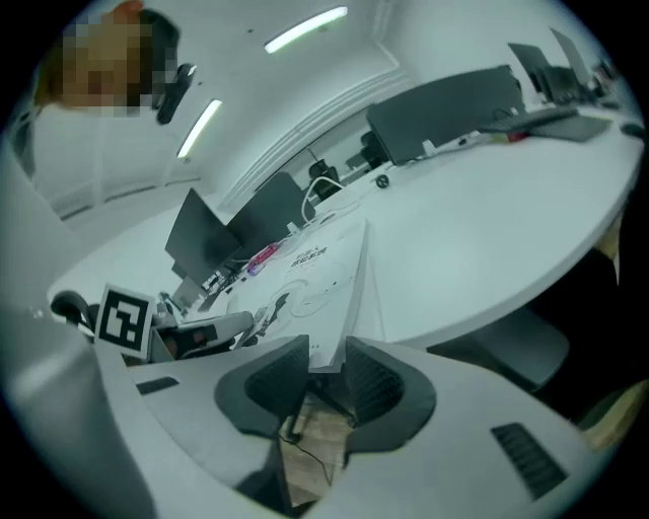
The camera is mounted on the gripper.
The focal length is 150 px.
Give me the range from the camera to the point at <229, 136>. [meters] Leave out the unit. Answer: 2.478
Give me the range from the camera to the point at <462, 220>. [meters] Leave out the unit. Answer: 0.143
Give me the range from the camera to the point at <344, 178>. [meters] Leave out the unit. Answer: 2.745
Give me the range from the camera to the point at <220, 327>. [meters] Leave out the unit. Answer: 0.156
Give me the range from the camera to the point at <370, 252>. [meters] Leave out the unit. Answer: 0.207
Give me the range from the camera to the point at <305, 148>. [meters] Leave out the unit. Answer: 3.059
